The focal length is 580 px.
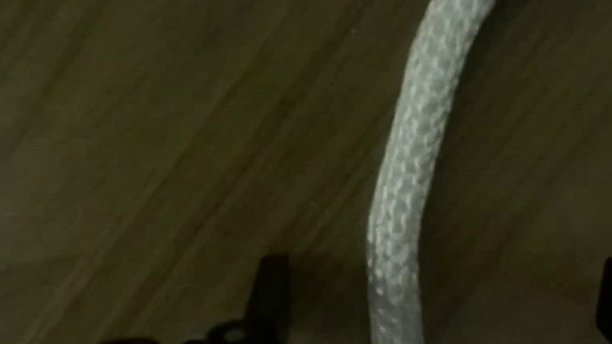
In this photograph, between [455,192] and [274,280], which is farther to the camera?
[455,192]

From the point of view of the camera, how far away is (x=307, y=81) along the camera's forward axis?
156mm

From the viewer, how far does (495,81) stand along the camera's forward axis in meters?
0.158

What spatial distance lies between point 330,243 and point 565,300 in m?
0.073

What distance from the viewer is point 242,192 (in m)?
0.160

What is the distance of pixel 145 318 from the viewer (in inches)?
6.46

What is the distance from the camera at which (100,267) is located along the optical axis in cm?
16.1

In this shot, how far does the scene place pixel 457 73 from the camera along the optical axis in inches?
5.66

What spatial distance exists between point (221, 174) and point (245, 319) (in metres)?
0.048

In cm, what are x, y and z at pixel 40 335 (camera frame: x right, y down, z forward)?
(-7.3, 4.5, 16.4)

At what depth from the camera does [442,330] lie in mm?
169

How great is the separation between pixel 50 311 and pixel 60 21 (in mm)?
77

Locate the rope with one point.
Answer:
(410,153)

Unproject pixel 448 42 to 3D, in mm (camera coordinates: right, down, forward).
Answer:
(35, -32, 142)

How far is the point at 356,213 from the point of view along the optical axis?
0.532 ft
